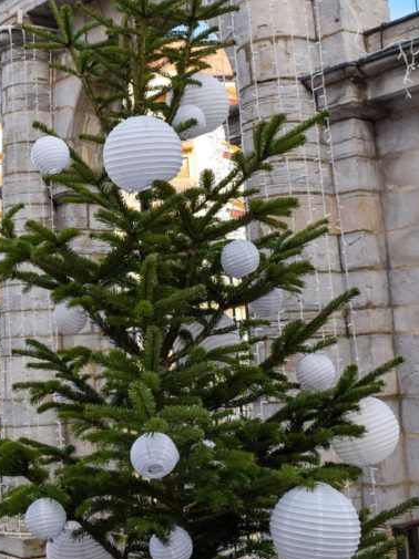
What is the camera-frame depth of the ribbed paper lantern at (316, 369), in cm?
370.1
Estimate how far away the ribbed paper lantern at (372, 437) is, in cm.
354.9
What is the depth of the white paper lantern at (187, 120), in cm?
379.9
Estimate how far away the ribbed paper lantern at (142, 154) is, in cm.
327.3
